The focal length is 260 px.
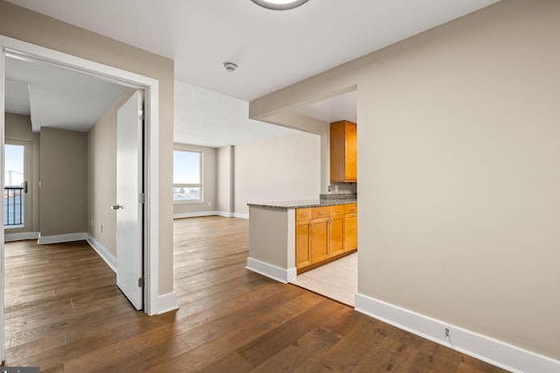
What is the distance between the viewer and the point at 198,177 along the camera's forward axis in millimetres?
9319

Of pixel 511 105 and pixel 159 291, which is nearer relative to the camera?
pixel 511 105

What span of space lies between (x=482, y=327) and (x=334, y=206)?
2.27 metres

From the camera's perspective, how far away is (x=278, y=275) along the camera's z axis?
3.16 metres

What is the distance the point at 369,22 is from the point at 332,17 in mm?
281

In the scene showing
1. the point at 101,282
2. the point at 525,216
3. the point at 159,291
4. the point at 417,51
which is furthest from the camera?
the point at 101,282

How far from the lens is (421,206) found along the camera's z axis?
198 centimetres

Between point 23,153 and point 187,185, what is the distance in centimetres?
418

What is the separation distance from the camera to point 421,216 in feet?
6.48

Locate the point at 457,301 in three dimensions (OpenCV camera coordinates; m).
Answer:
(1.25, 0.81, 1.81)

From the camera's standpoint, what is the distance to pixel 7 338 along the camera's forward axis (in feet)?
6.37

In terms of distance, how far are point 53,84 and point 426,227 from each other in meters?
4.29

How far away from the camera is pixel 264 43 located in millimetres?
2120

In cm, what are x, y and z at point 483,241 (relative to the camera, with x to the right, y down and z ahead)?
(135, 37, 171)

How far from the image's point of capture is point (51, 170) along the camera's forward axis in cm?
522

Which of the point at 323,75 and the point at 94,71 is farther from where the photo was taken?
the point at 323,75

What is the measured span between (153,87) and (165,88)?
0.35ft

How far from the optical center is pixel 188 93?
3.80 m

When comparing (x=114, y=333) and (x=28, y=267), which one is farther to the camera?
(x=28, y=267)

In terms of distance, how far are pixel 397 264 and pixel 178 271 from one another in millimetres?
2678

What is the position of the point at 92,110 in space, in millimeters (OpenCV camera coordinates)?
(-2952, -1192, 4081)

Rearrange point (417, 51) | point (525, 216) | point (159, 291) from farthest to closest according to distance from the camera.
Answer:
point (159, 291)
point (417, 51)
point (525, 216)

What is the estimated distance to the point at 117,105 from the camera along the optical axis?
3.60m
